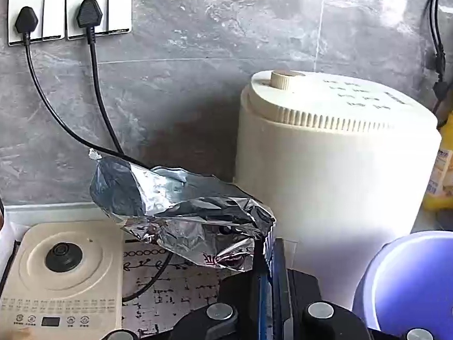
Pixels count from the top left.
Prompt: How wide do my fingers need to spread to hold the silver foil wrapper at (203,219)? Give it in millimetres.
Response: About 32 millimetres.

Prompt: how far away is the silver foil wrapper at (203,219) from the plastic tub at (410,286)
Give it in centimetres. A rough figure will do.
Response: About 24 centimetres.

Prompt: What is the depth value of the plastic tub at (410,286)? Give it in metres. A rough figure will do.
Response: About 0.27 metres.

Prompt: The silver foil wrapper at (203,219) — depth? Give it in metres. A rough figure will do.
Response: About 0.12 metres.

